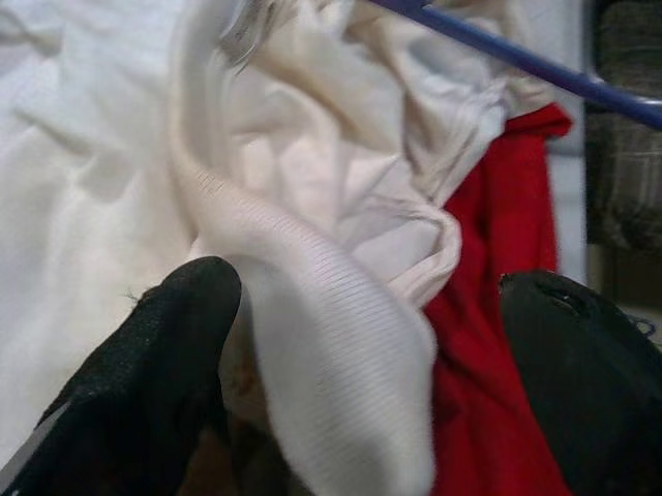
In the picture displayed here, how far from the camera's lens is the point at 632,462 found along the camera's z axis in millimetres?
61

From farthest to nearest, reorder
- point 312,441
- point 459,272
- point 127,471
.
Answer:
point 459,272, point 312,441, point 127,471

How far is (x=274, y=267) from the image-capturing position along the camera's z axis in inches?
3.82

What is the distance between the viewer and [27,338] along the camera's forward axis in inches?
4.23

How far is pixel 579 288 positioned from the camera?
0.081 metres

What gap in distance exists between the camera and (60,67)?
0.452 ft

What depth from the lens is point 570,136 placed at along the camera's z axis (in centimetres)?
18.3

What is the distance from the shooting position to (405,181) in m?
0.149

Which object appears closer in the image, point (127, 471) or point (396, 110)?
point (127, 471)

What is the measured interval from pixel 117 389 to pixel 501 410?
116mm

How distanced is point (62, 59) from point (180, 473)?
13.9 centimetres

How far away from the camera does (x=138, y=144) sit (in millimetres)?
126

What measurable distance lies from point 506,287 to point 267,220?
2.26 inches

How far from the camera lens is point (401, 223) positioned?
0.480ft

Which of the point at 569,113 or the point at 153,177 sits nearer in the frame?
the point at 153,177

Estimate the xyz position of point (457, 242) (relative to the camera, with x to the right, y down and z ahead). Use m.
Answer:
(0.042, -0.002, 0.145)

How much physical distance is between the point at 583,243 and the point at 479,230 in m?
0.043

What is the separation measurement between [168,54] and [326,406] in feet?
0.397

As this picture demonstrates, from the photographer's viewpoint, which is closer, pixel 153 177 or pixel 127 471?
pixel 127 471

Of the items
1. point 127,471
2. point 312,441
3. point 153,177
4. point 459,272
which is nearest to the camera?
point 127,471

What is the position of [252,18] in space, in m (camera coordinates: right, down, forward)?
(-0.029, -0.082, 0.147)

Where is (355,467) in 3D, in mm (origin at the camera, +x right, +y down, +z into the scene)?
(4, 41, 79)
